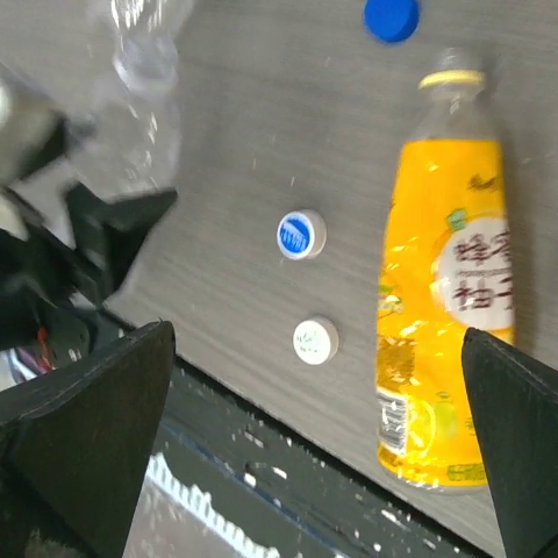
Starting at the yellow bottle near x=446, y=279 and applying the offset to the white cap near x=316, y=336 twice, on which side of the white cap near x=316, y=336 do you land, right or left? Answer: Left.
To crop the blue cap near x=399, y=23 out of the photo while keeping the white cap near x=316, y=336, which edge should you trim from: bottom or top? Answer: Top.
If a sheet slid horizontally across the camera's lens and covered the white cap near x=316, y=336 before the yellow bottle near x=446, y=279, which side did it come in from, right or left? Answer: Left.
